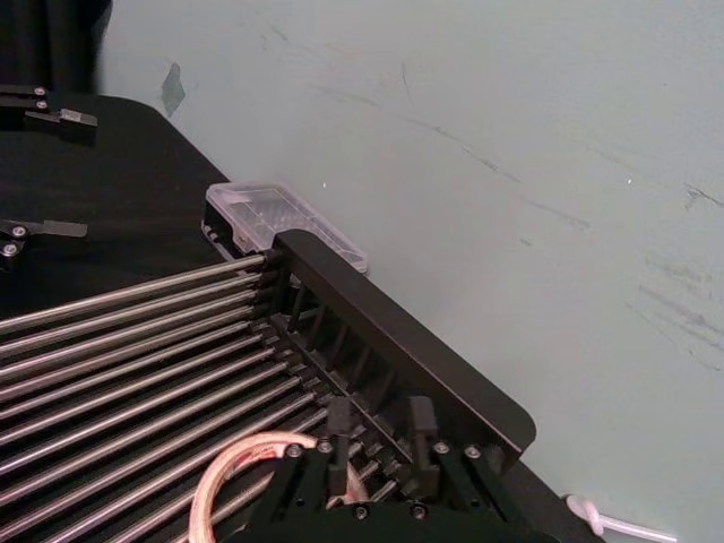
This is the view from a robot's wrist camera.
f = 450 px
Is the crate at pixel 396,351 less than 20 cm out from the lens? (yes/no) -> No.
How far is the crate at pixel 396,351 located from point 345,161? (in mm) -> Approximately 219 mm.
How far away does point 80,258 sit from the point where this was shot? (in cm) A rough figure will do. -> Maybe 37 cm.
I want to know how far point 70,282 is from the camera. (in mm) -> Maybe 345 mm.
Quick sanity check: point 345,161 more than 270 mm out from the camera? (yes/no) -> Yes.
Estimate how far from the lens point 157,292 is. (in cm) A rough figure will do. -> Close to 27 cm.
